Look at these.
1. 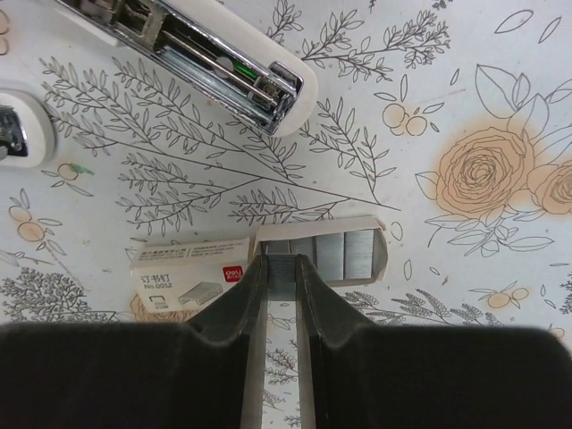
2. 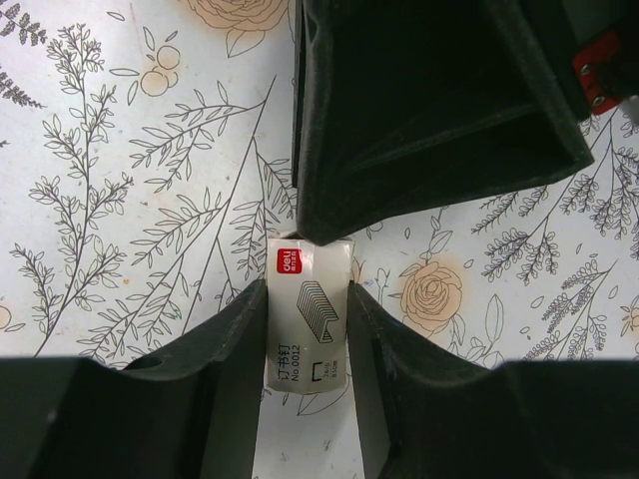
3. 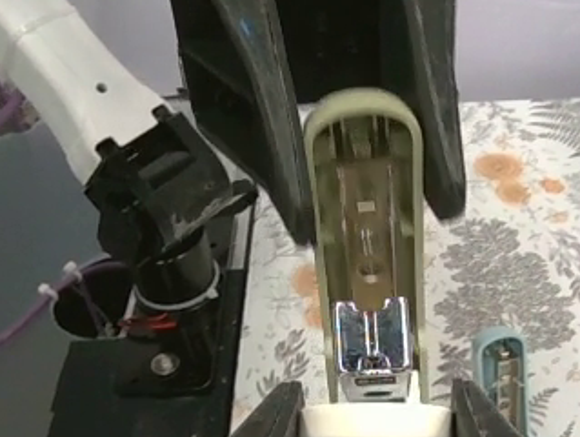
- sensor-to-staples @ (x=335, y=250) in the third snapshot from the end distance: 158 millimetres
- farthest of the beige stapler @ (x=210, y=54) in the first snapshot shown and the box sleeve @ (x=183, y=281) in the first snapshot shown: The box sleeve
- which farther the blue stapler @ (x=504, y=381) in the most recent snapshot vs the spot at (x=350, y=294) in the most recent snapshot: The blue stapler @ (x=504, y=381) in the most recent snapshot
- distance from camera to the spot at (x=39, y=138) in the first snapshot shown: 135 millimetres
